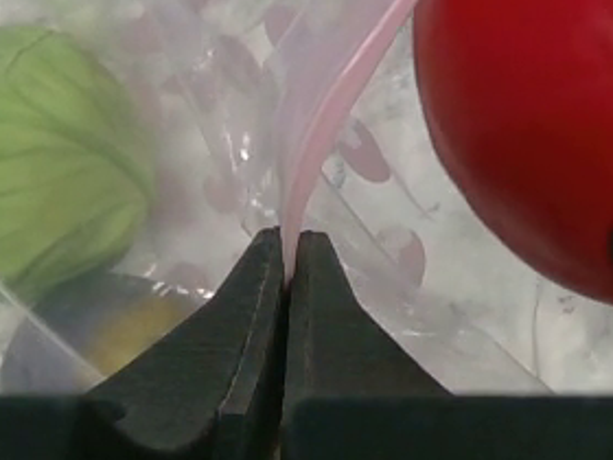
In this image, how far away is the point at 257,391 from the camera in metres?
0.084

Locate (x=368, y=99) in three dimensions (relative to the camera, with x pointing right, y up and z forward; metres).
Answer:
(0.029, 0.061, 0.399)

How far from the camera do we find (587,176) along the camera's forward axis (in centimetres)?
10.7

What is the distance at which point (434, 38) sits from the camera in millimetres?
122

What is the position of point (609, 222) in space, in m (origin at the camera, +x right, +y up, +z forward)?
(0.039, 0.001, 0.110)

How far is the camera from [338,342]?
0.095 meters

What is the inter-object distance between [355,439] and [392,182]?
36.7 cm

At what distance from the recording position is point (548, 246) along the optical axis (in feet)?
0.393

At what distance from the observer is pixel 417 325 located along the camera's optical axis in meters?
0.389

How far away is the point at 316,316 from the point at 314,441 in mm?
70

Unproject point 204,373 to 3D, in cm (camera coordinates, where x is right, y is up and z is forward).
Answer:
(-1.0, -1.4, 8.7)

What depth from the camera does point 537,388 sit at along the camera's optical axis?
1.291 feet

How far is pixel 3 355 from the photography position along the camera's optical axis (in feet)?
1.103

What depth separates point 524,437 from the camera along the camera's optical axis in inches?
1.29
